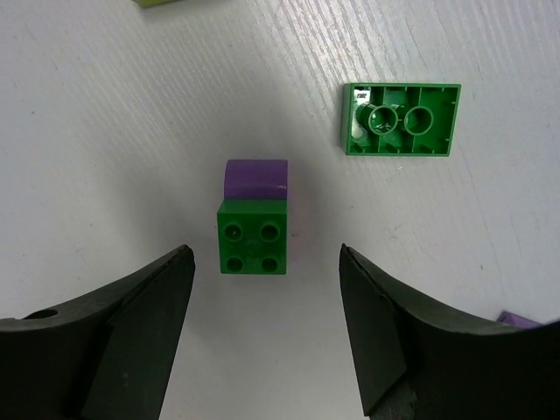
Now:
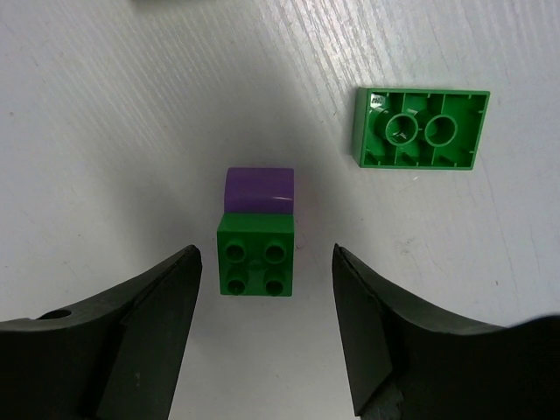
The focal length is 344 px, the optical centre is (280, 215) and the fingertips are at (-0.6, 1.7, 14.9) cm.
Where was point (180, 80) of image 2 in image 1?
[184, 80]
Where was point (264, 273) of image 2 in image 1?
[260, 251]
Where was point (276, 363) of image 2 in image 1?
[274, 345]
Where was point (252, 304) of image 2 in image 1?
[250, 282]
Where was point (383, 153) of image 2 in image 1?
[369, 144]
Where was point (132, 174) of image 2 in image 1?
[140, 167]
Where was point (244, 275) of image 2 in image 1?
[242, 253]
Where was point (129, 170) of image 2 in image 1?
[137, 162]
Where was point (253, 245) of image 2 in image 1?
[249, 225]
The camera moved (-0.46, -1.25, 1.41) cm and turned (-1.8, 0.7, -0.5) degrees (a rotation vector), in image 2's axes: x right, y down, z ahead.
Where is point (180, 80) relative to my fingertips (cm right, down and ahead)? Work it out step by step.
In image 1: (184, 80)
Lens distortion: small
Corrected for the turn = (184, 80) rotated by (1.8, -0.7, 0.5) degrees = (179, 66)
Disparity in y = 66 − 80 = -14 px
Pixels from centre = 66 − 215 = -149 px
Depth = (focal length × move down − pixels from centre × move ahead) / disparity = (344 × (-1.25) − (-149) × 1.41) / (-14) = (-430 − (-210.09)) / (-14) = -219.91 / (-14) = 15.7 cm
Right of the camera = (x − centre x) × depth / focal length = (180 − 280) × 15.7 / 344 = -4.6 cm
Down from the camera = (y − centre y) × depth / focal length = (80 − 215) × 15.7 / 344 = -6.2 cm
From the fingertips = (right, down, depth) − fingertips = (-4.6, -6.2, 15.7) − (-0.6, 1.7, 14.9) = (-4.0, -7.9, 0.8) cm
Between the fingers? no
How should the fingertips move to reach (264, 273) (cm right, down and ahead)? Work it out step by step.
In image 1: (260, 251)
Lens distortion: small
Corrected for the turn = (260, 251) rotated by (1.8, -0.7, 0.5) degrees = (256, 240)
Disparity in y = 240 − 273 = -33 px
Pixels from centre = 240 − 215 = 25 px
Depth = (focal length × move down − pixels from centre × move ahead) / disparity = (344 × (-1.25) − 25 × 1.41) / (-33) = (-430 − 35.25) / (-33) = -465.25 / (-33) = 14.1 cm
Right of the camera = (x − centre x) × depth / focal length = (264 − 280) × 14.1 / 344 = -0.7 cm
Down from the camera = (y − centre y) × depth / focal length = (273 − 215) × 14.1 / 344 = 2.4 cm
From the fingertips = (right, down, depth) − fingertips = (-0.7, 2.4, 14.1) − (-0.6, 1.7, 14.9) = (-0.1, 0.7, -0.8) cm
Between the fingers? yes
